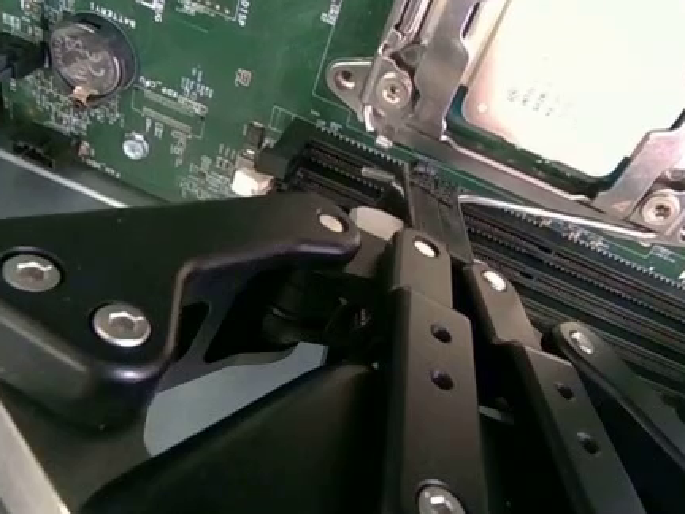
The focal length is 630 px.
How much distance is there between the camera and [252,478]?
2.71 inches

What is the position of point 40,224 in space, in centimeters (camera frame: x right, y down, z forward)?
(-3.9, -0.4, 8.4)

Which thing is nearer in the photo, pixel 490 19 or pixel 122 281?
pixel 122 281

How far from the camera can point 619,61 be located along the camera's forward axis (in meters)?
0.13

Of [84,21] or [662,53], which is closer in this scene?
[662,53]

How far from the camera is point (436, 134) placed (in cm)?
14.8

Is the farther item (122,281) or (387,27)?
(387,27)

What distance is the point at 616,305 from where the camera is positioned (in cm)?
16.8

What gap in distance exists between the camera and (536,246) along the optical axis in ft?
0.54

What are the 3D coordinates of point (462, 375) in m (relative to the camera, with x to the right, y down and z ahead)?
(0.017, 0.017, 0.089)

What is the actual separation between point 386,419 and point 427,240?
0.180 feet

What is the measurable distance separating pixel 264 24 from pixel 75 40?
0.05m

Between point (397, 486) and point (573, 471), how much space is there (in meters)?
0.03

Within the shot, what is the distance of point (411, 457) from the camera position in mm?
71

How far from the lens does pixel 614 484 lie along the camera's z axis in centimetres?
7.9

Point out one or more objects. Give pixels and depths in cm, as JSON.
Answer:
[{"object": "cpu cover", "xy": [422, 30], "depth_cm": 13.6}]

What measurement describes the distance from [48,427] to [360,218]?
0.242 feet

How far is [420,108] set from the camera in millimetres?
145
